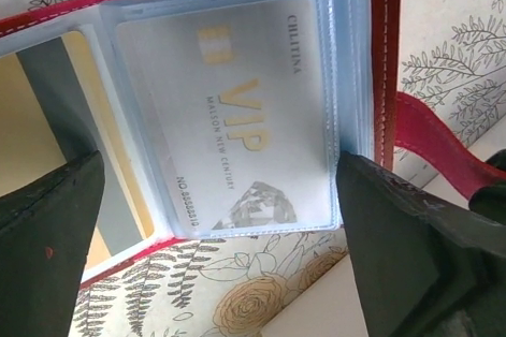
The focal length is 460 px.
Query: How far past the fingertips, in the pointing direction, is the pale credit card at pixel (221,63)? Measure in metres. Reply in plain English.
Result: Measured along the approach axis, the fingertips are short of the pale credit card at pixel (221,63) by 0.013 m.
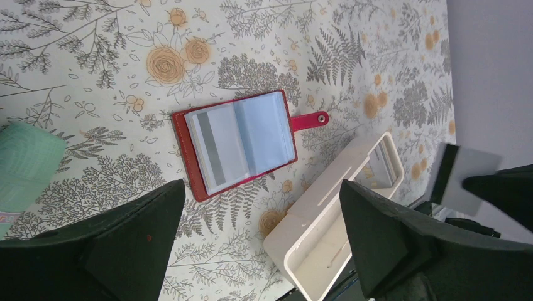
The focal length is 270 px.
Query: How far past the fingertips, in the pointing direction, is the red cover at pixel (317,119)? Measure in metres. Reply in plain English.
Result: Measured along the approach axis, the fingertips are short of the red cover at pixel (317,119) by 0.203 m.
